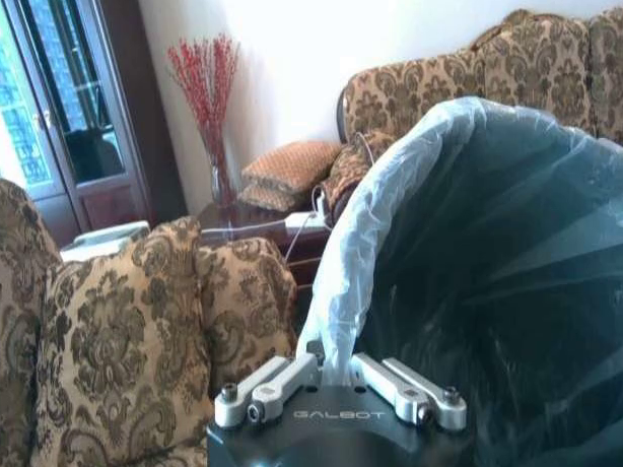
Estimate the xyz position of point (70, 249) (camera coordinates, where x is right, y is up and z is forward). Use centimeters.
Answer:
(-118.4, -5.8, 160.3)

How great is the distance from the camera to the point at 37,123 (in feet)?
5.64

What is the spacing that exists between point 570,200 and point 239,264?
0.74m

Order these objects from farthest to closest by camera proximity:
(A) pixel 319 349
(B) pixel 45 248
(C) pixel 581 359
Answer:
1. (B) pixel 45 248
2. (C) pixel 581 359
3. (A) pixel 319 349

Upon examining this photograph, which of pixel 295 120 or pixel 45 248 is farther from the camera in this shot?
pixel 295 120

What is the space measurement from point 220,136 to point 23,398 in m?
1.42

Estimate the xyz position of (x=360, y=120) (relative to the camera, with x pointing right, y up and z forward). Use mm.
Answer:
(263, 451, 1745)

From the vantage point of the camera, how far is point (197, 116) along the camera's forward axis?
189.5cm

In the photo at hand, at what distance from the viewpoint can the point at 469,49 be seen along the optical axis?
6.054ft

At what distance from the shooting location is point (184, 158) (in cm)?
219.7

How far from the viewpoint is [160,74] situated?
206.7cm

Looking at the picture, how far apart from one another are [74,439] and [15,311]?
30.9cm

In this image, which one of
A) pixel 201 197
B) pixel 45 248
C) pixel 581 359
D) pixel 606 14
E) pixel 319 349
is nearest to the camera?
pixel 319 349

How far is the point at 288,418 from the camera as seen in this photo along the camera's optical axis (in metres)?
0.14

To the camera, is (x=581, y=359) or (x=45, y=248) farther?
(x=45, y=248)

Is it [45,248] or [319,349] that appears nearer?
[319,349]

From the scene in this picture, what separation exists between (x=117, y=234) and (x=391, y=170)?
1772mm

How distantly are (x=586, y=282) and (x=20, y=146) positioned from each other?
94.02 inches

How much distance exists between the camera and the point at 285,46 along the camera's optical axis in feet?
6.49

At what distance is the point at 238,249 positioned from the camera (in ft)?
2.93

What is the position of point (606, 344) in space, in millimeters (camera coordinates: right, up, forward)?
(209, -59, 229)

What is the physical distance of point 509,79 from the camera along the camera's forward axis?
167.9 centimetres

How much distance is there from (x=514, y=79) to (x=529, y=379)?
1.79m
